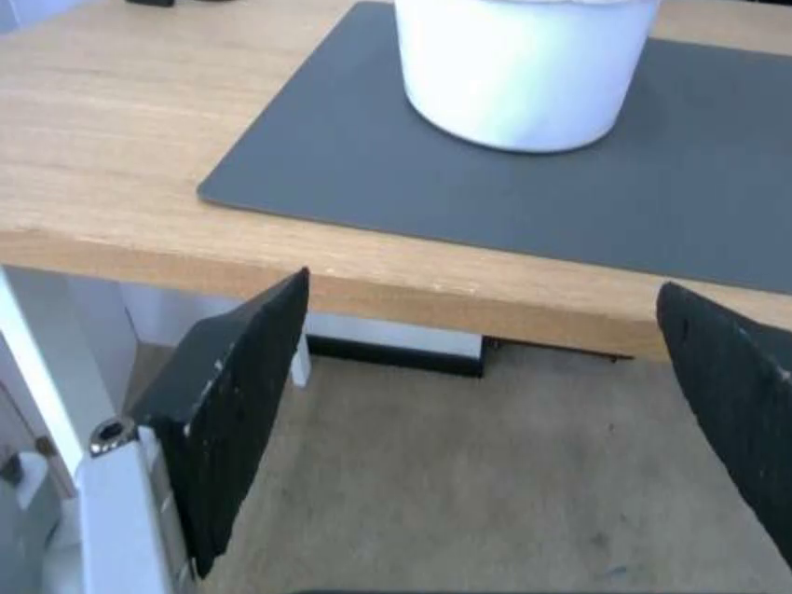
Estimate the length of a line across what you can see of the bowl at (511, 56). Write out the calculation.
True size ~ 18.1 cm
Edges: (400, 56), (639, 56)
Size in the image = 639 - 400 = 239 px
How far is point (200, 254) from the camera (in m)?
0.255
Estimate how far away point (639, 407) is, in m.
1.242
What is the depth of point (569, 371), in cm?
130.7
